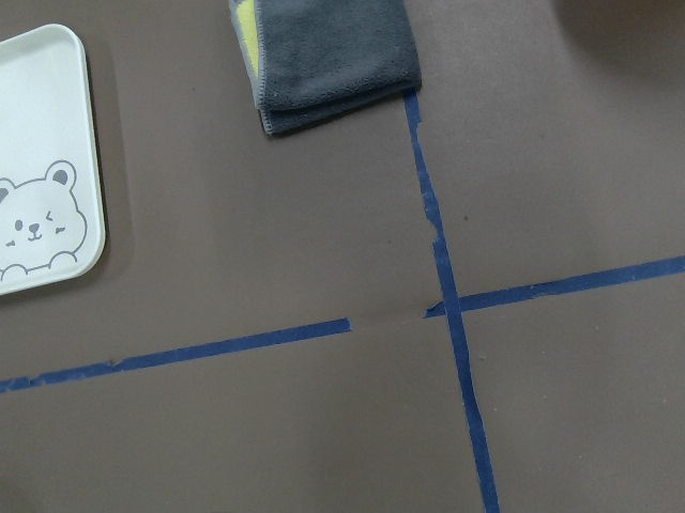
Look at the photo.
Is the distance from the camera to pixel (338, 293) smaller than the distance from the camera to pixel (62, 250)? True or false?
true
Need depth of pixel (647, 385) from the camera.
30.5 cm
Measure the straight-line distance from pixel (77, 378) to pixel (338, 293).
22.7 cm
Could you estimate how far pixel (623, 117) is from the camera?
32.4 cm
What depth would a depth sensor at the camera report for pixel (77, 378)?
39.9 cm
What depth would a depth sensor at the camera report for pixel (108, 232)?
40.7 cm
